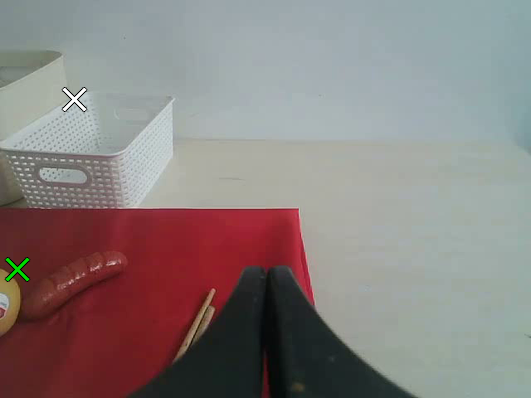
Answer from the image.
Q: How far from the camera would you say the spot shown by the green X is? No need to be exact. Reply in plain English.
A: It's roughly 0.40 metres from the lens.
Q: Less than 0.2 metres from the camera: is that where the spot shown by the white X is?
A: No
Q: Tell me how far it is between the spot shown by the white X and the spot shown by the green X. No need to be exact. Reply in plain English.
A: approx 0.29 metres
